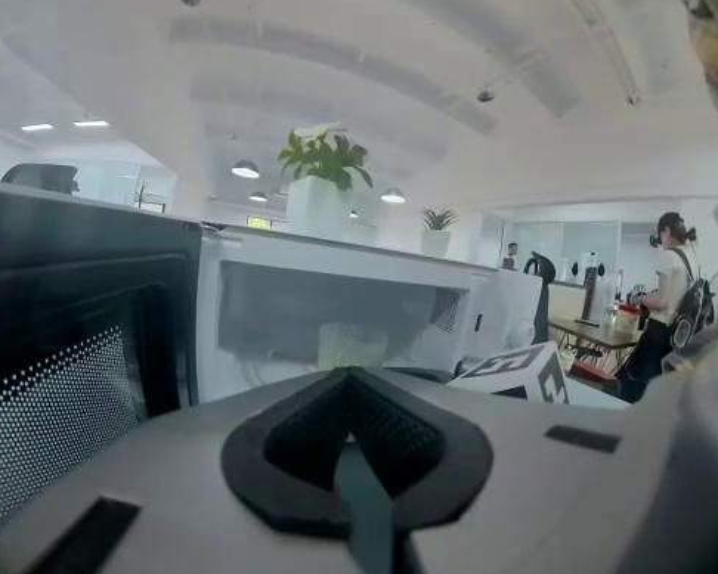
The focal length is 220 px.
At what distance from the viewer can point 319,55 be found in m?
2.067

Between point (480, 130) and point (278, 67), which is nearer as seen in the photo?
point (278, 67)

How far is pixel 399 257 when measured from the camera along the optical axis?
0.721 ft

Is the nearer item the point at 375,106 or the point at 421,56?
the point at 421,56

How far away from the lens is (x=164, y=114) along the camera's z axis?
2357 mm

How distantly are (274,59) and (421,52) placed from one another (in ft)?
6.829

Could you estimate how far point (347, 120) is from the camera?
11.210ft

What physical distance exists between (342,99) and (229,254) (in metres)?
4.130

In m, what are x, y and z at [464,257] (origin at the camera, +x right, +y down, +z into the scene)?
(2.191, -0.569, 4.389)

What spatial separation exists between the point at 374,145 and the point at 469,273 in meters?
4.826

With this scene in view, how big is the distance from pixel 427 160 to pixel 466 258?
2.405 meters

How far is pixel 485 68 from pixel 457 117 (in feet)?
3.754

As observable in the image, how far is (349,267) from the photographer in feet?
0.673

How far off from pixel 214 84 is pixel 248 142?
153.4 centimetres

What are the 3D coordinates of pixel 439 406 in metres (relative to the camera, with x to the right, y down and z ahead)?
(0.027, 0.040, 0.070)

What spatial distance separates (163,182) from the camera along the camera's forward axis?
345.8 cm

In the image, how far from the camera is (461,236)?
440.9 cm

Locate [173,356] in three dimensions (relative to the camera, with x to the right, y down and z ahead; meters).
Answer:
(-0.127, 0.053, 0.127)

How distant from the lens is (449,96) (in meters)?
2.587

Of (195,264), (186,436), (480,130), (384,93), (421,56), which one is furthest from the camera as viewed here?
(480,130)

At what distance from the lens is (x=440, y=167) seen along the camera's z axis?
4495 millimetres

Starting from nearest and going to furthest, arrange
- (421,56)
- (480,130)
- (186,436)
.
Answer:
(186,436)
(421,56)
(480,130)

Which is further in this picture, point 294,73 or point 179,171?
point 179,171
